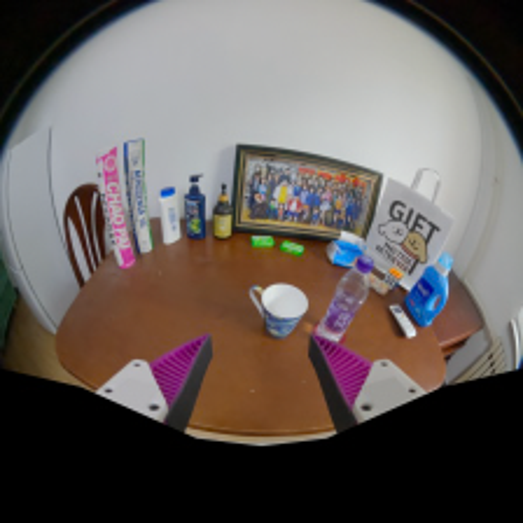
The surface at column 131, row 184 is 24.7 cm above the table.
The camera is 40.4 cm above the table.
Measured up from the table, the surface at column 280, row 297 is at 8.1 cm.
